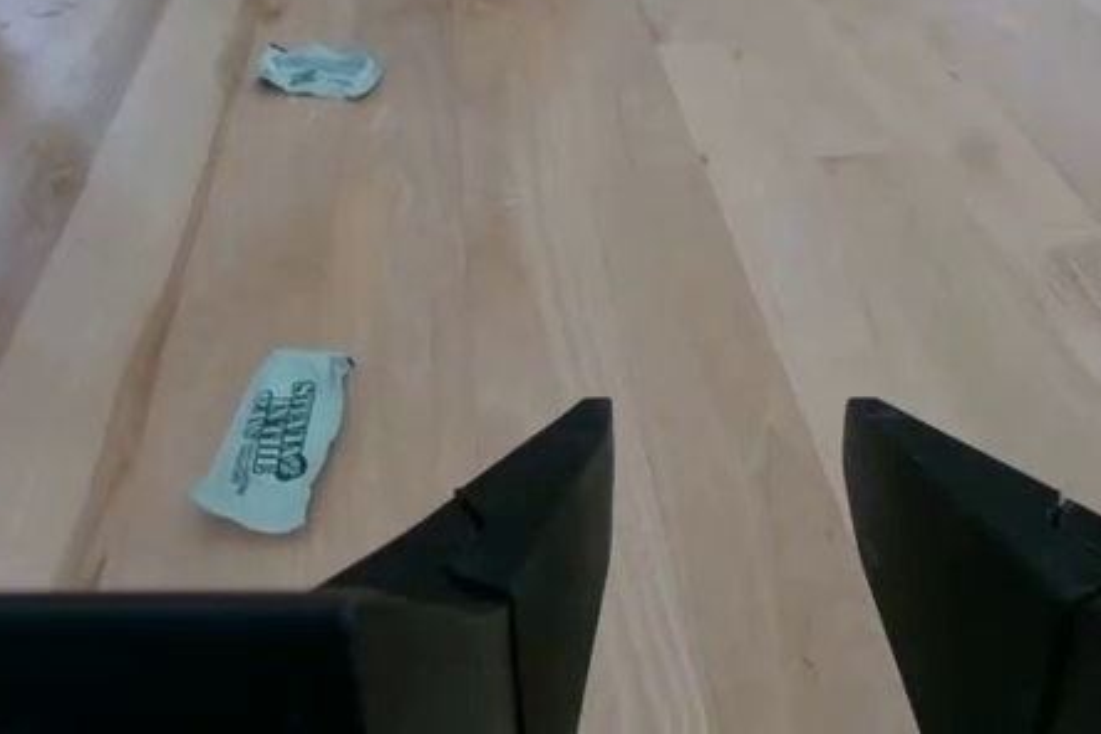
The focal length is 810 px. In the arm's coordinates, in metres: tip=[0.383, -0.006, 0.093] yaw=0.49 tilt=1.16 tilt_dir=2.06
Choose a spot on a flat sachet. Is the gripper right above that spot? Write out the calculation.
Flat sachet: at (278, 440)
Spot straight below the gripper: (695, 705)
Gap right in the picture ~ -0.113 m
Gap up in the picture ~ 0.066 m
Picture right, in the arm's axes = (cos(yaw), sin(yaw)) = (cos(0.49), sin(0.49)) = (0.882, 0.471)
Picture up, in the arm's axes = (-sin(yaw), cos(yaw)) = (-0.471, 0.882)
Move = gap right * picture right + gap up * picture up = -0.113 * (0.882, 0.471) + 0.066 * (-0.471, 0.882) = (-0.131, 0.005) m
New position = tip + move = (0.383, -0.006) + (-0.131, 0.005) = (0.252, -0.001) m
Length of the move = sqrt((-0.131)**2 + 0.005**2) = 0.131 m
Lined up (within 0.02 m)? 0.131 >= 0.02, so no
